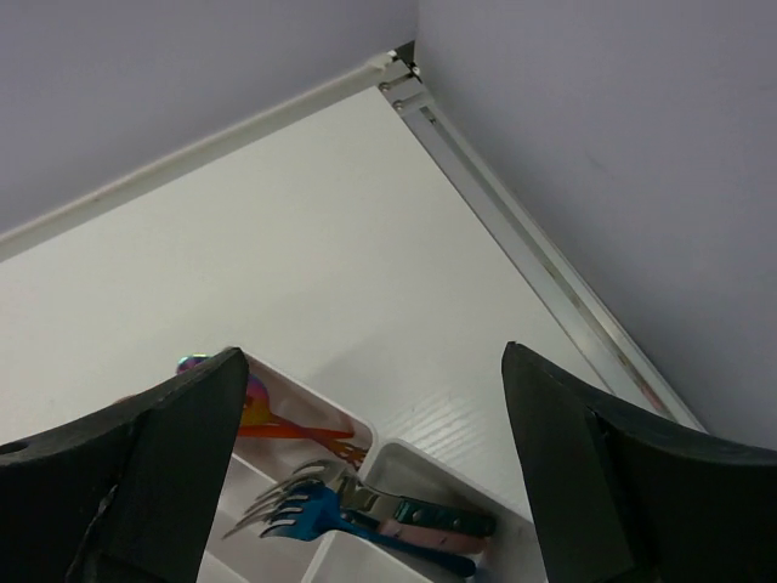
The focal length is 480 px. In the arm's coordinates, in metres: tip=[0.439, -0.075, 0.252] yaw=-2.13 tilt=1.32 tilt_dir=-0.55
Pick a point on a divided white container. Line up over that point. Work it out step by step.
Divided white container: at (397, 468)
Where the gripper would land: (398, 452)
Error right in the image: about 0.004 m
Error up in the image: about -0.023 m
Image right, in the arm's axes = (cos(yaw), sin(yaw)) = (cos(-2.13), sin(-2.13)) = (-0.531, -0.848)
Image up, in the arm's axes = (-sin(yaw), cos(yaw)) = (0.848, -0.531)
Move = error right * image right + error up * image up = 0.004 * (-0.531, -0.848) + (-0.023) * (0.848, -0.531) = (-0.022, 0.009) m
Target = tip + move = (0.439, -0.075) + (-0.022, 0.009) = (0.417, -0.066) m
Distance to move = sqrt((-0.022)^2 + 0.009^2) = 0.024 m
Already lined up (within 0.02 m)? 0.024 >= 0.02, so no
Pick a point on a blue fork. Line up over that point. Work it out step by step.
Blue fork: at (311, 513)
Where the gripper would land: (398, 452)
Error right in the image: about -0.032 m
Error up in the image: about -0.043 m
Image right, in the arm's axes = (cos(yaw), sin(yaw)) = (cos(-2.13), sin(-2.13)) = (-0.531, -0.848)
Image up, in the arm's axes = (-sin(yaw), cos(yaw)) = (0.848, -0.531)
Move = error right * image right + error up * image up = -0.032 * (-0.531, -0.848) + (-0.043) * (0.848, -0.531) = (-0.019, 0.050) m
Target = tip + move = (0.439, -0.075) + (-0.019, 0.050) = (0.420, -0.025) m
Distance to move = sqrt((-0.019)^2 + 0.050^2) = 0.053 m
Already lined up (within 0.02 m)? 0.053 >= 0.02, so no
